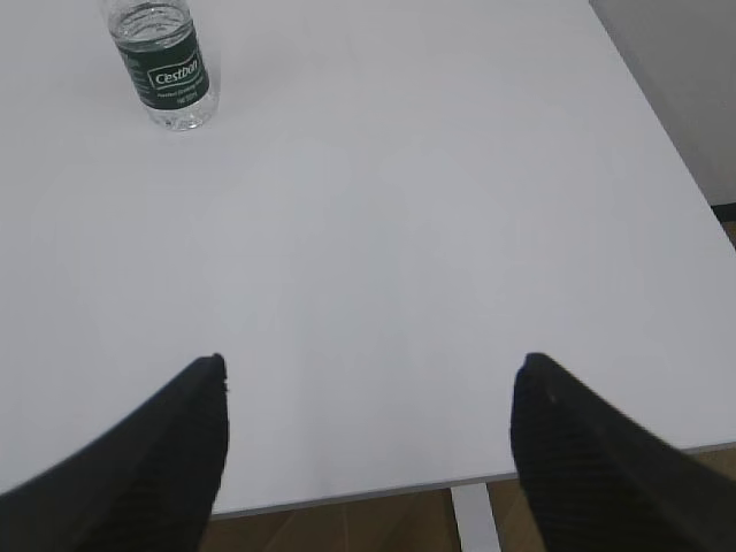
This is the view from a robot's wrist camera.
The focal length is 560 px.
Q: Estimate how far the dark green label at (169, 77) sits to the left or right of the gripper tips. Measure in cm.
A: Left: 14.1 centimetres.
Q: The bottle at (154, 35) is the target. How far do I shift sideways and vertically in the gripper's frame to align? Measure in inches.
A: Left: 5.6 inches, up: 1.9 inches.
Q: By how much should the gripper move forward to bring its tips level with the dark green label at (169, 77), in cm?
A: 35.2 centimetres.
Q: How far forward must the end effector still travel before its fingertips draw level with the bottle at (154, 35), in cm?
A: 33.9 centimetres.
